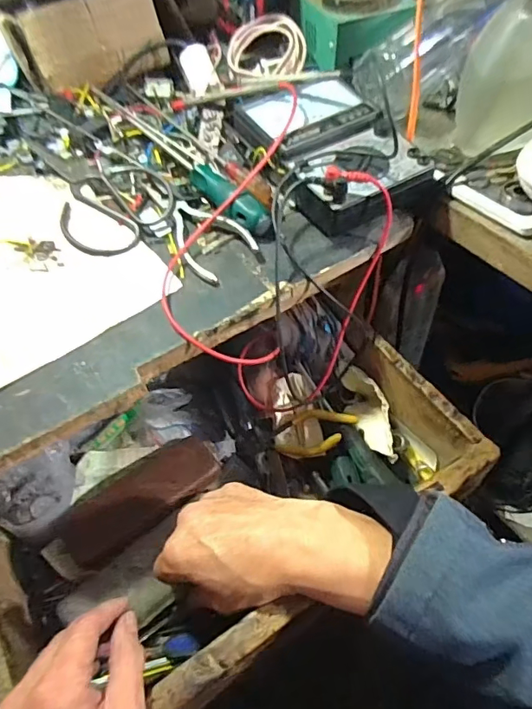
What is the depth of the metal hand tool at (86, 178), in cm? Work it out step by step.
Edge pixels: (26, 139), (141, 236)
Physical span parallel to the image plane ≈ 14.5 cm
Span in pixels = √((141 − 26)² + (236 − 139)²) = 150 px
Focal length ≈ 500 px
Depth = focal length × physical span / span in pixels = 500 × 14.5 / 150 = 48.3 cm
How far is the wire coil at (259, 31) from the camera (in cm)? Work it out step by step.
Edge pixels: (227, 47), (306, 47)
Physical span parallel to the image plane ≈ 8.7 cm
Span in pixels = 306 − 227 = 79 px
Depth = focal length × physical span / span in pixels = 500 × 8.7 / 79 = 55.1 cm
